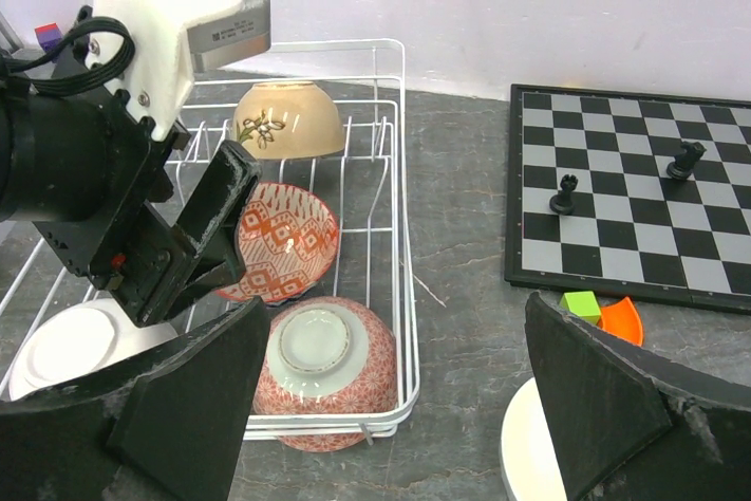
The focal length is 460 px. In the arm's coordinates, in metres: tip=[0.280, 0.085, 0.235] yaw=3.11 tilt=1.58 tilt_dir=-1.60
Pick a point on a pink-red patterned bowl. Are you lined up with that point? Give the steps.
Pink-red patterned bowl: at (329, 369)
Where the gripper would land, going straight down: (406, 481)
Gap right in the picture ≈ -0.049 m
Gap up in the picture ≈ 0.047 m
Picture right, in the arm's axes = (cos(yaw), sin(yaw)) = (cos(3.11), sin(3.11)) = (-1.000, 0.032)
Picture up, in the arm's axes = (-sin(yaw), cos(yaw)) = (-0.032, -1.000)
Move = gap right * picture right + gap up * picture up = -0.049 * (-1.000, 0.032) + 0.047 * (-0.032, -1.000) = (0.047, -0.049) m
Goal = tip + move = (0.280, 0.085) + (0.047, -0.049) = (0.327, 0.036) m
Distance to move = sqrt(0.047^2 + (-0.049)^2) = 0.068 m
Lined up (within 0.02 m)? 0.068 >= 0.02, so no
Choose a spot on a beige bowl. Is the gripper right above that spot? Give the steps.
Beige bowl: at (288, 127)
Where the gripper would land, going straight down: (406, 481)
Gap right in the picture ≈ -0.104 m
Gap up in the picture ≈ 0.272 m
Picture right, in the arm's axes = (cos(yaw), sin(yaw)) = (cos(3.11), sin(3.11)) = (-1.000, 0.032)
Picture up, in the arm's axes = (-sin(yaw), cos(yaw)) = (-0.032, -1.000)
Move = gap right * picture right + gap up * picture up = -0.104 * (-1.000, 0.032) + 0.272 * (-0.032, -1.000) = (0.095, -0.275) m
Goal = tip + move = (0.280, 0.085) + (0.095, -0.275) = (0.375, -0.190) m
Distance to move = sqrt(0.095^2 + (-0.275)^2) = 0.291 m
Lined up (within 0.02 m)? 0.291 >= 0.02, so no
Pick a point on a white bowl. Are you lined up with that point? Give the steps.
White bowl: at (90, 337)
Where the gripper would land, going straight down: (406, 481)
Gap right in the picture ≈ -0.215 m
Gap up in the picture ≈ 0.071 m
Picture right, in the arm's axes = (cos(yaw), sin(yaw)) = (cos(3.11), sin(3.11)) = (-1.000, 0.032)
Picture up, in the arm's axes = (-sin(yaw), cos(yaw)) = (-0.032, -1.000)
Move = gap right * picture right + gap up * picture up = -0.215 * (-1.000, 0.032) + 0.071 * (-0.032, -1.000) = (0.213, -0.078) m
Goal = tip + move = (0.280, 0.085) + (0.213, -0.078) = (0.493, 0.007) m
Distance to move = sqrt(0.213^2 + (-0.078)^2) = 0.227 m
Lined up (within 0.02 m)? 0.227 >= 0.02, so no
